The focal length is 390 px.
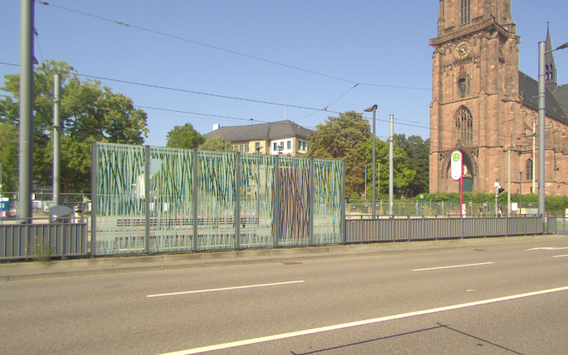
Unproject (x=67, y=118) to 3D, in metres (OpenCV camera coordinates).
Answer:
(-31.43, -8.19, 58.55)

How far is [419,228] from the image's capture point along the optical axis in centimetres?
1421

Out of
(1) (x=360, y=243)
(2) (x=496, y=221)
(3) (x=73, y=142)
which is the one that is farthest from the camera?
(3) (x=73, y=142)

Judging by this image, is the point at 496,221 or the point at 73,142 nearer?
the point at 496,221

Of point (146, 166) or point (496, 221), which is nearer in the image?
point (146, 166)

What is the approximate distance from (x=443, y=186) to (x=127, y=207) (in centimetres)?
7147

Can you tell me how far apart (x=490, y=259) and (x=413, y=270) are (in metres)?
3.35

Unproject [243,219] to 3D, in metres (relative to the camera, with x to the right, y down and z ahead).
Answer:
(-1.15, 1.18, 11.20)

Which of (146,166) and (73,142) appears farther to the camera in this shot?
(73,142)

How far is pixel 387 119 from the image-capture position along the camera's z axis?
2742 centimetres

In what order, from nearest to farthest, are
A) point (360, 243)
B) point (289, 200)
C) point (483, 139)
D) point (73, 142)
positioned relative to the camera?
point (289, 200), point (360, 243), point (73, 142), point (483, 139)

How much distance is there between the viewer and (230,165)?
1105 cm

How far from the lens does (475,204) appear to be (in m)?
51.0

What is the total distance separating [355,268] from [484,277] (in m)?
2.77

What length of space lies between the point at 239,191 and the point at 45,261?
4.85 metres

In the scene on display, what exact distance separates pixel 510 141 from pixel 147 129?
64554 mm

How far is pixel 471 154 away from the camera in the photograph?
2693 inches

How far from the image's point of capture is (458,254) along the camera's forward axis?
11548 millimetres

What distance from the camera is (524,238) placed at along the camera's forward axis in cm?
1603

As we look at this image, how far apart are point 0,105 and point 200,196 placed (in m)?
56.5

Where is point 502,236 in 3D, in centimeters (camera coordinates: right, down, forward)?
(937, 243, 1614)

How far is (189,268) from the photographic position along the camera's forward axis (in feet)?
30.7

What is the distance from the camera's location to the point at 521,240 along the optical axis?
1596 centimetres
